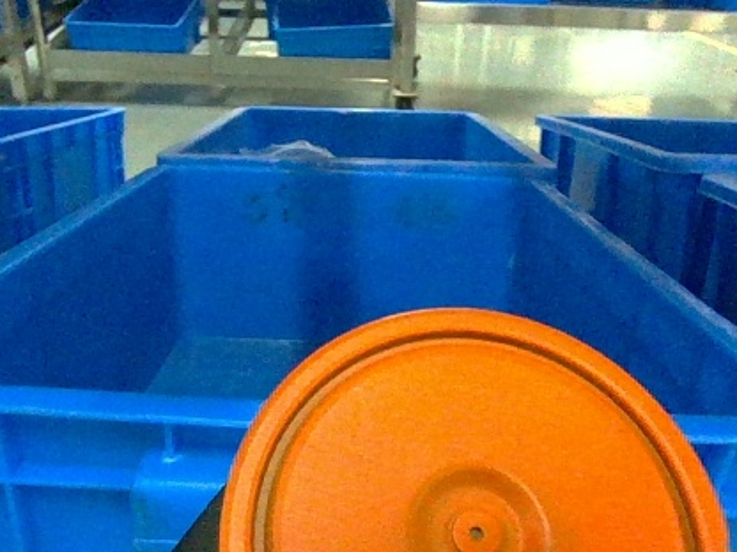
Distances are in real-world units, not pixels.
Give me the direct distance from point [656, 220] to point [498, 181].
174 mm.

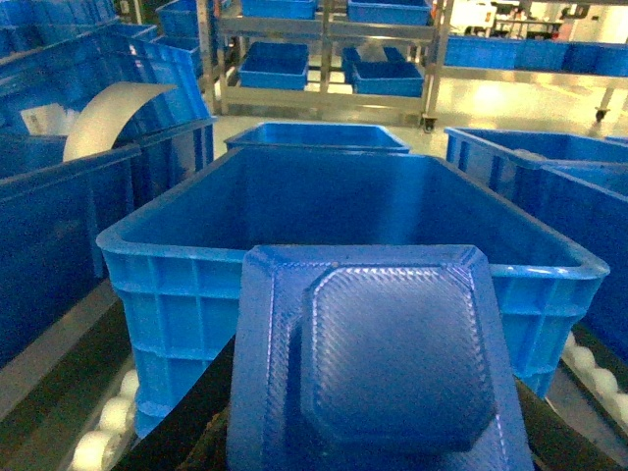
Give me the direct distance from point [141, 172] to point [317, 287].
648 mm.

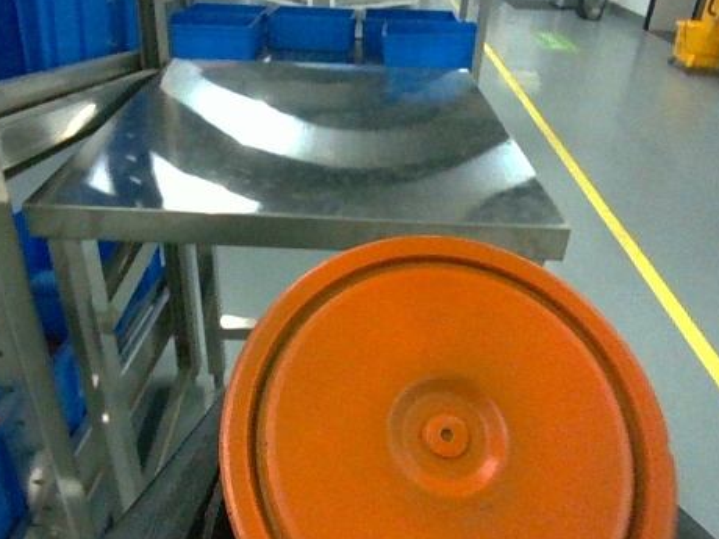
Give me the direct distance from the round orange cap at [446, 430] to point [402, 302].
14 mm.

